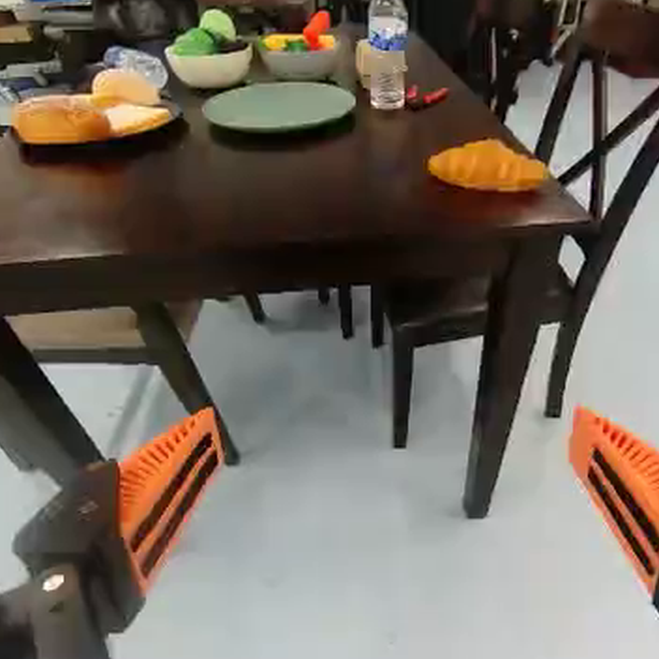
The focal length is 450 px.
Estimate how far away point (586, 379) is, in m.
1.218
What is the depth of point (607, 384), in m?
1.203
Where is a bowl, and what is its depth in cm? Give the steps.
Position in the image: (214, 70)
Edges: (171, 68), (248, 68)
Span in the image = 248 − 171 = 77 px
Actual span ≈ 13.7 cm
Distance from the camera = focal length × actual span ÷ span in the image = 450 × 13.7 ÷ 77 = 80.1 cm
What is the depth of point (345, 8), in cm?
317.1
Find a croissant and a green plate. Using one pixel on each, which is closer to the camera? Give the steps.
Croissant: at (487, 163), depth ≈ 51.4 cm
Green plate: at (272, 107), depth ≈ 76.7 cm
Compare the depths: 51.4 < 76.7
Closer: croissant
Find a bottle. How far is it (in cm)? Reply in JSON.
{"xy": [388, 14], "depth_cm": 68.2}
